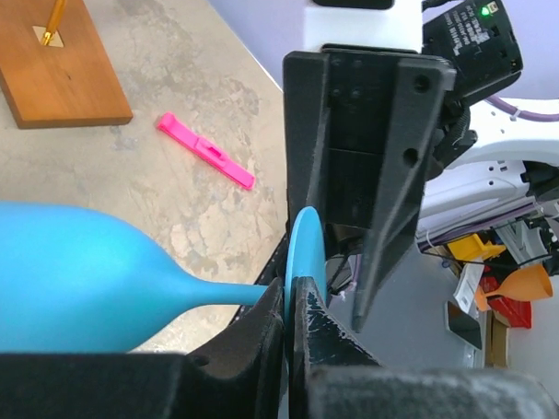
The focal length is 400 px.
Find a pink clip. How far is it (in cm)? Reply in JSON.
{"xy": [195, 143], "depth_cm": 55.6}
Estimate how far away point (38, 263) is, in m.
0.152
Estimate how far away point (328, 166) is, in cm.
21.7
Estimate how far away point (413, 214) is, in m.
0.213
